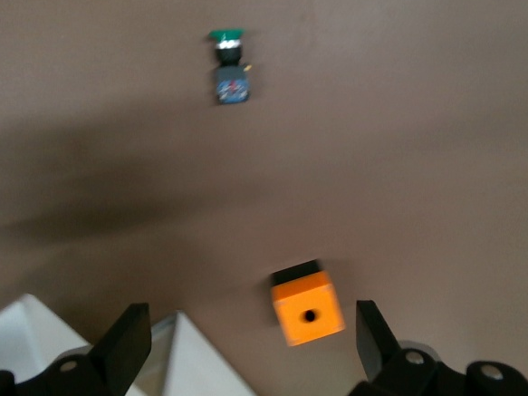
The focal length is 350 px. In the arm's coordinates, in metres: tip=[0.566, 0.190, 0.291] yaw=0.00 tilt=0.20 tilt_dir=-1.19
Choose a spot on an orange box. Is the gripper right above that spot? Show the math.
Orange box: at (305, 303)
Going straight down, the gripper lands at: (247, 158)
Error right in the picture: about 0.067 m
Error up in the picture: about -0.178 m
Picture right, in the arm's axes = (cos(yaw), sin(yaw)) = (cos(0.00), sin(0.00)) = (1.000, 0.000)
Picture up, in the arm's axes = (-sin(yaw), cos(yaw)) = (0.000, 1.000)
Move = error right * picture right + error up * picture up = 0.067 * (1.000, 0.000) + (-0.178) * (0.000, 1.000) = (0.067, -0.178) m
Target = tip + move = (0.566, 0.190) + (0.067, -0.178) = (0.633, 0.012) m
Length of the move = sqrt(0.067^2 + (-0.178)^2) = 0.190 m
Lined up (within 0.02 m)? 0.190 >= 0.02, so no
